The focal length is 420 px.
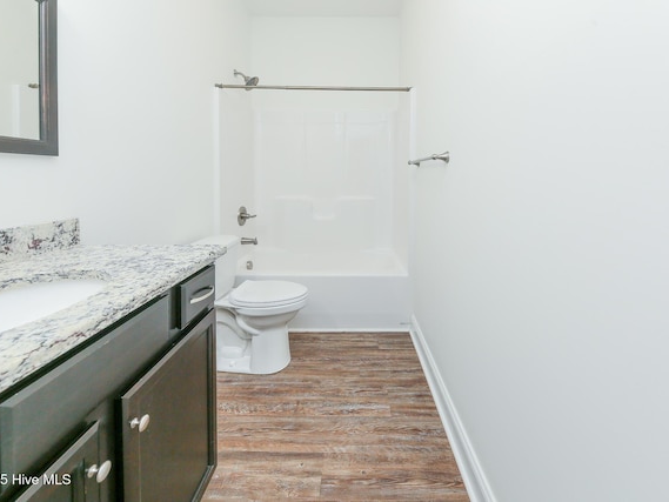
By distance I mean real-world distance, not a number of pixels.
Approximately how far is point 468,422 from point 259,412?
0.95m

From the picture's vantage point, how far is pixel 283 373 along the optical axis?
7.66 feet

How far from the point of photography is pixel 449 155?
1825 millimetres

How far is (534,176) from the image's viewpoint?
97cm

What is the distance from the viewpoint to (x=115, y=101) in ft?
5.24

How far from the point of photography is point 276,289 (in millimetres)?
2476

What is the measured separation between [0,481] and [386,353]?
7.35 feet

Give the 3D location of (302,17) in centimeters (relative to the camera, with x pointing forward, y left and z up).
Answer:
(360, 27, 202)

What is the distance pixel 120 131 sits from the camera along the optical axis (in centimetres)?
164

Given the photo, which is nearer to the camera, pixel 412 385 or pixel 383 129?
pixel 412 385

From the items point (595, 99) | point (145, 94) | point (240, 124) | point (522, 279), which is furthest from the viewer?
point (240, 124)

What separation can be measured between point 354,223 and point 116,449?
3.10 metres

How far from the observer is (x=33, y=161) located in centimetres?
122

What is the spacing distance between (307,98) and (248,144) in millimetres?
669

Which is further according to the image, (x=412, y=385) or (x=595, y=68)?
(x=412, y=385)

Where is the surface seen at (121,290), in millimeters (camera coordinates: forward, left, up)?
(802, 406, -76)

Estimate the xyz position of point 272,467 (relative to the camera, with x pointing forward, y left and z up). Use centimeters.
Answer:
(156, 23, -81)

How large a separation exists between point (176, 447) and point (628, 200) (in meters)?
1.09

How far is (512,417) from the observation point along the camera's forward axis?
110cm

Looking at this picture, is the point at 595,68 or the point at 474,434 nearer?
the point at 595,68

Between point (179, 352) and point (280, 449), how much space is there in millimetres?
852

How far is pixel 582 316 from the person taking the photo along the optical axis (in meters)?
0.76

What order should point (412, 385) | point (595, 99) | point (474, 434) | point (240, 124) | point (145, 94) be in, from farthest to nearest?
point (240, 124), point (412, 385), point (145, 94), point (474, 434), point (595, 99)
